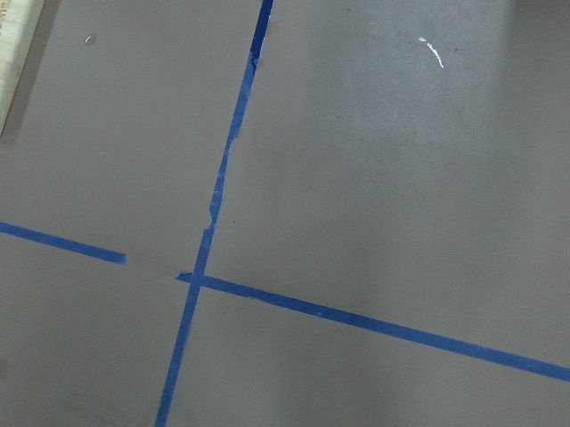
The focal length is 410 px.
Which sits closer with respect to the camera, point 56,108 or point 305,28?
point 305,28

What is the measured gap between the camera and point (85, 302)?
38.2cm

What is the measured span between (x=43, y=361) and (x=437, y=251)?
370mm

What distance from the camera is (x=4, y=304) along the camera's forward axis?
395mm

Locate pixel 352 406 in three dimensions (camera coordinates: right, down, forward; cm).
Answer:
(5.4, 15.9, 33.6)

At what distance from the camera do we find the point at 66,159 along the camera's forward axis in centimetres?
40.0

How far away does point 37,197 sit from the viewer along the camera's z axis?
1.316ft

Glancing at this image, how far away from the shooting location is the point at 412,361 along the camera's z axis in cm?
33.2

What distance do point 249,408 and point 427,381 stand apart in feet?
0.488

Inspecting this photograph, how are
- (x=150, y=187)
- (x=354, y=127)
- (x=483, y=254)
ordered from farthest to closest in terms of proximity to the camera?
(x=150, y=187)
(x=354, y=127)
(x=483, y=254)

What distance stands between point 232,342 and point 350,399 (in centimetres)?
10.9

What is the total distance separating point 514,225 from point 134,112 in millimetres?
350

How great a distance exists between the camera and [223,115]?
37.9 centimetres

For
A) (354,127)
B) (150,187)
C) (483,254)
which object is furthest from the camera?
(150,187)

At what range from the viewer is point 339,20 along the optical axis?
0.370 metres

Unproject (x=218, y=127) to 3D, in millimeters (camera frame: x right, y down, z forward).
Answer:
(-62, -78, 378)

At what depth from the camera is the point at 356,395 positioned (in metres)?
0.337

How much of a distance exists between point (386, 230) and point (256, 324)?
0.137 metres

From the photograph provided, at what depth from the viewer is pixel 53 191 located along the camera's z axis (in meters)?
0.399

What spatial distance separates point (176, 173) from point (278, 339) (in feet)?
0.575

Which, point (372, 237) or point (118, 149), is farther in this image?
point (118, 149)

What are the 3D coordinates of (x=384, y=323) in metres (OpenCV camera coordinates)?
(0.081, 0.092, 0.339)

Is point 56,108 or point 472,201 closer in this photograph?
point 472,201
